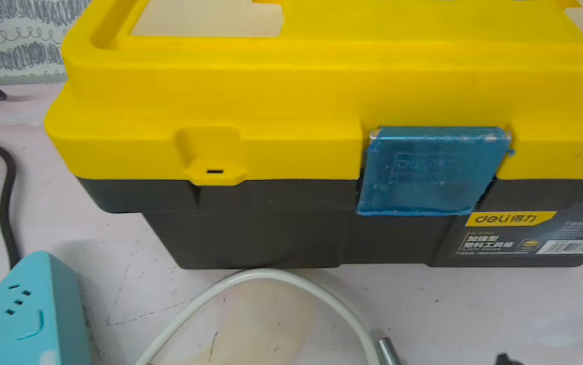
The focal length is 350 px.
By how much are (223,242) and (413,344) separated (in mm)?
153

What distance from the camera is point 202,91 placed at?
15.6cm

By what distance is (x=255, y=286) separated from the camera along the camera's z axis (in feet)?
0.94

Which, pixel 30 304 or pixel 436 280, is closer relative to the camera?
pixel 30 304

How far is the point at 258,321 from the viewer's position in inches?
10.55

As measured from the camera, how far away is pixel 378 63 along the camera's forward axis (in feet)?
0.47

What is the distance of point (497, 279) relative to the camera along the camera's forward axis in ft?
0.93

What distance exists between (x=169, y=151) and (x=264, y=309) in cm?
15.3

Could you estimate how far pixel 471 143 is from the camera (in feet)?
0.50

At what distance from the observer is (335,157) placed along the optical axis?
0.16 meters

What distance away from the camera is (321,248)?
0.26 metres

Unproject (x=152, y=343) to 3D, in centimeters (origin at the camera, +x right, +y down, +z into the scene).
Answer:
(-9.6, 10.5, 25.9)

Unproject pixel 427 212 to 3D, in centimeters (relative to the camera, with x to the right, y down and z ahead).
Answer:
(7.6, 1.5, 19.0)

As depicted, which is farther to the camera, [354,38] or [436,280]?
[436,280]

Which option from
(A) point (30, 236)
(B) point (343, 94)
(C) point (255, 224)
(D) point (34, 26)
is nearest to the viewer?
(B) point (343, 94)

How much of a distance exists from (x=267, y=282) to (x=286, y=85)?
0.18 m

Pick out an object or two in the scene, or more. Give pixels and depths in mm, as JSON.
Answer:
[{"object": "yellow toolbox", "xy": [368, 92], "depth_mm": 150}]

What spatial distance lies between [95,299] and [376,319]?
216 millimetres
